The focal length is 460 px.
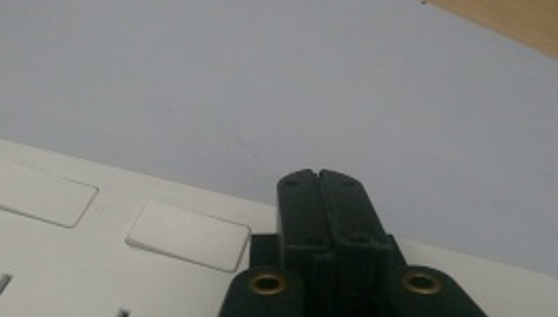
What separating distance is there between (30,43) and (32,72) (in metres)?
0.02

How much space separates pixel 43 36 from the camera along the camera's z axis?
20.5cm

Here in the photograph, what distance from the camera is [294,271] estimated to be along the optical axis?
0.254 feet

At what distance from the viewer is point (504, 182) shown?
16.1cm

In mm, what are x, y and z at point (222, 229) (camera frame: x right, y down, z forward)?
(-14, 18, 116)

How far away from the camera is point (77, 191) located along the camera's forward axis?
12.2 cm

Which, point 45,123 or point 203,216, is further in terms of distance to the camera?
point 45,123

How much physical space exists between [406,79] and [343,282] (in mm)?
135

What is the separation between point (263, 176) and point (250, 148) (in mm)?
13

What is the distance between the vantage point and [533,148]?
0.565 feet

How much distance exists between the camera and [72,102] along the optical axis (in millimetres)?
179

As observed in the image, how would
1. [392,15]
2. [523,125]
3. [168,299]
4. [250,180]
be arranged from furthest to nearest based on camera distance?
[392,15]
[523,125]
[250,180]
[168,299]

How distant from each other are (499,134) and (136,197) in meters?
0.14

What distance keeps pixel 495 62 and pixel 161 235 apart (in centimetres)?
16.3

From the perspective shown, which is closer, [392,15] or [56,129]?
[56,129]

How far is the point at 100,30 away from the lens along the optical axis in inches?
8.23

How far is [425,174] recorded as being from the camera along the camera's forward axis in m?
0.16

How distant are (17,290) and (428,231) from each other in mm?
118

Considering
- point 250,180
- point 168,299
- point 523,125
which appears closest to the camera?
point 168,299

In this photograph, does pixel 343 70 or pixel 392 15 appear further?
pixel 392 15

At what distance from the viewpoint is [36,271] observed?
0.11 meters

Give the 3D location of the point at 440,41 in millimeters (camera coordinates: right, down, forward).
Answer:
(72, -52, 210)

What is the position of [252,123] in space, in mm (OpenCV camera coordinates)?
(-10, -13, 175)
